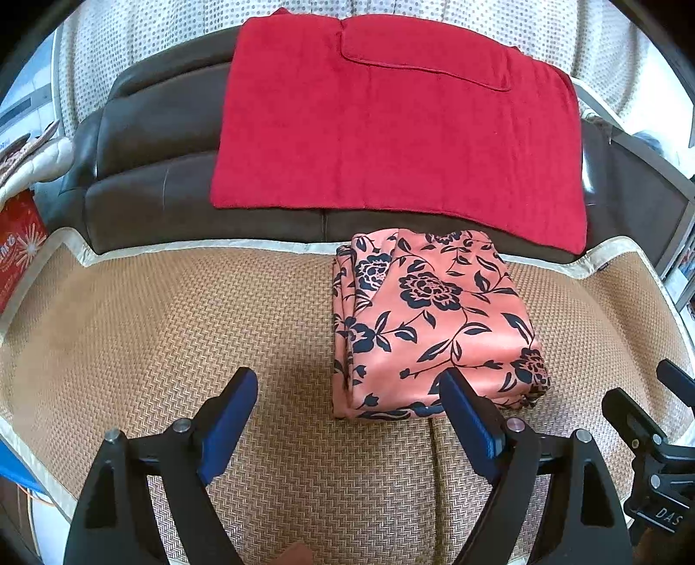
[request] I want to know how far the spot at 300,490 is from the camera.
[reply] 7.9 inches
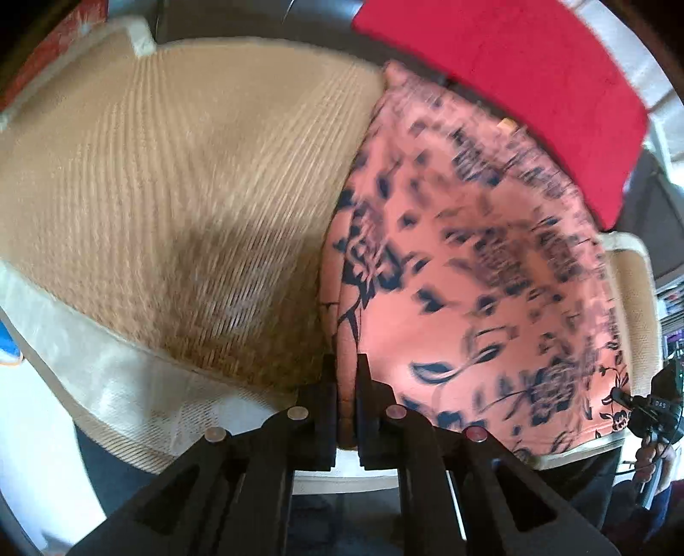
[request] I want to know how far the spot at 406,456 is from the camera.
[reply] 2.2 inches
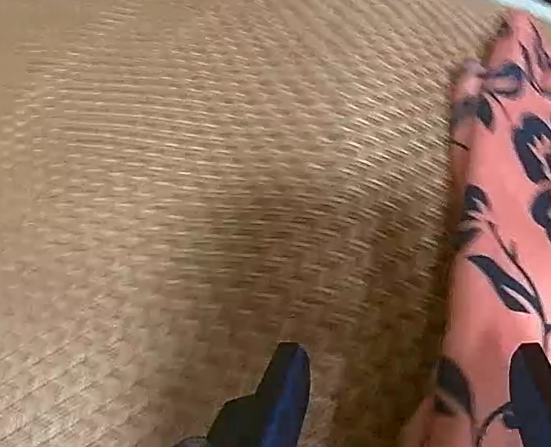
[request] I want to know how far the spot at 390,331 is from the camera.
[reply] 6.5 inches
